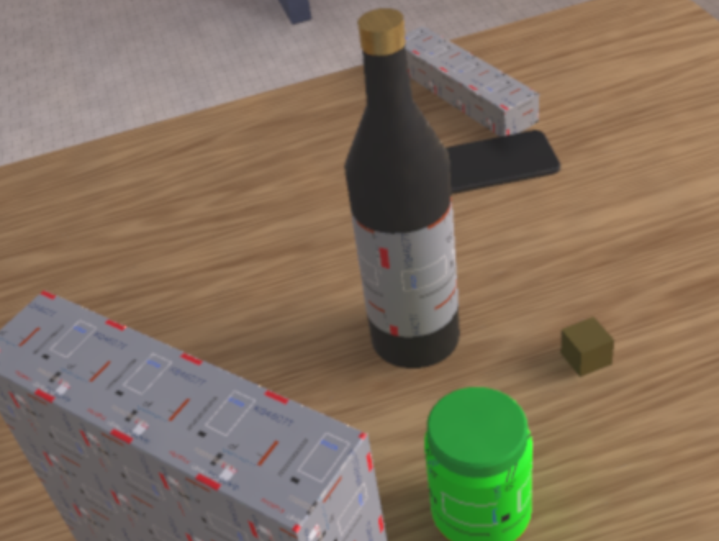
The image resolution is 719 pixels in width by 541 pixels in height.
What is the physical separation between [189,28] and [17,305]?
1.835m

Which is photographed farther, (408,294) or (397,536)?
(408,294)

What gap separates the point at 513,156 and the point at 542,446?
0.348 meters

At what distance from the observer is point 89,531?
0.554 m

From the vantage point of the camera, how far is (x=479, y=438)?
0.607m

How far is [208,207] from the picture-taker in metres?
0.978

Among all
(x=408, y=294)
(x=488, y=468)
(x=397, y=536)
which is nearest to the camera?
(x=488, y=468)

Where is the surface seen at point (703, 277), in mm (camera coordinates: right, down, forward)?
(293, 6, 828)

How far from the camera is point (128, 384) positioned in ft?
1.451

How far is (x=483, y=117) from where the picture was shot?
101.3cm

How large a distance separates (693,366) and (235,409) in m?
0.463

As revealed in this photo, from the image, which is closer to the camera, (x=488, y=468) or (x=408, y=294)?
(x=488, y=468)

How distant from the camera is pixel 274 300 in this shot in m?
0.867

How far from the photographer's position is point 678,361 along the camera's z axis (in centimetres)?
76.6

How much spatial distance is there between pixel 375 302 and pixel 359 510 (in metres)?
0.337

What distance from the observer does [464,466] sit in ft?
1.955

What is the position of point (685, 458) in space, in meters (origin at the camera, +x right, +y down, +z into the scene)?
(0.235, 0.136, 0.702)
